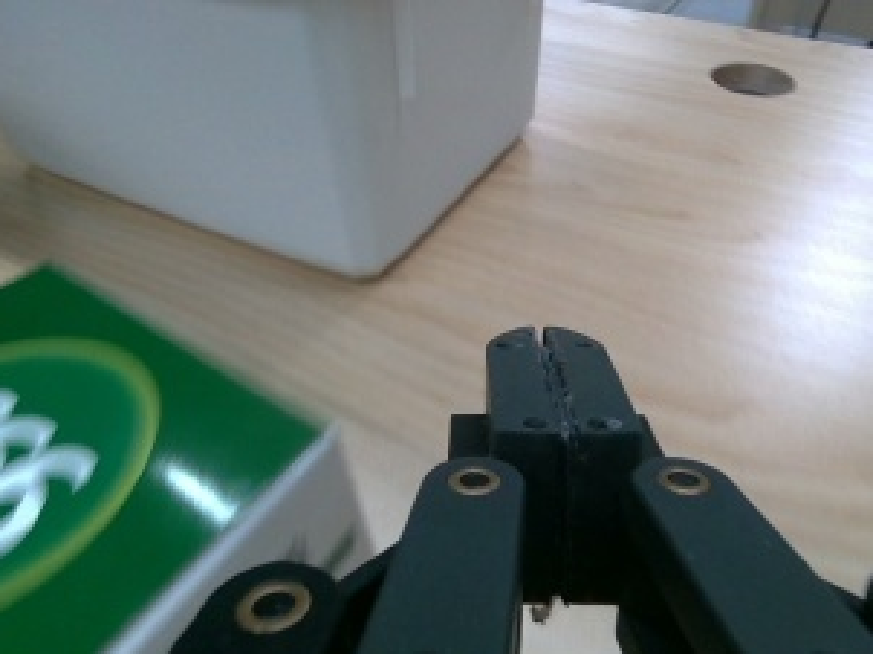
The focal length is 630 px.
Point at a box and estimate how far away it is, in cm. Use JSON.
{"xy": [238, 117], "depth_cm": 20.6}
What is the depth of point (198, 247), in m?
0.26
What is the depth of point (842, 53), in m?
0.40
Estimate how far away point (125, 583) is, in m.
0.09
